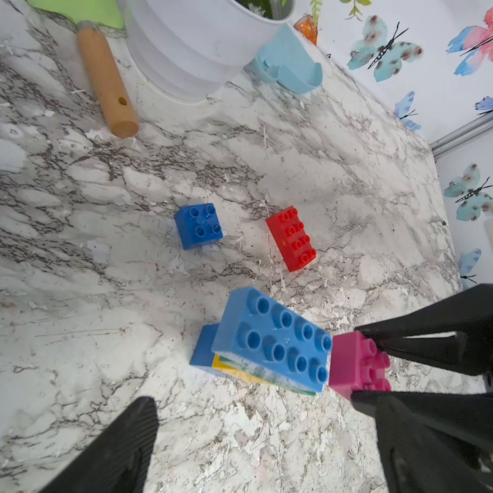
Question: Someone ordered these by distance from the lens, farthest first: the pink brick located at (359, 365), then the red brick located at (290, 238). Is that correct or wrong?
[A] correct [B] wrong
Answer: B

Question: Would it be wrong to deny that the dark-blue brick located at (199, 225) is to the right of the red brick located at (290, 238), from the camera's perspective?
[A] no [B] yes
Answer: A

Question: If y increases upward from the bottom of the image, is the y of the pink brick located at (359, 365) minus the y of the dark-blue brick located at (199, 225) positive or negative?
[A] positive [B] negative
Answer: B

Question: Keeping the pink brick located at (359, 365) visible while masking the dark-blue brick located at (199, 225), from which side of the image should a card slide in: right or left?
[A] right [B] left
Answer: B

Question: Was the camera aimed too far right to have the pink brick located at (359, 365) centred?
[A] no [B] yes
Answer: A

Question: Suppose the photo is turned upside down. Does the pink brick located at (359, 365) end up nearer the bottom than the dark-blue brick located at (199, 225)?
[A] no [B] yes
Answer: A

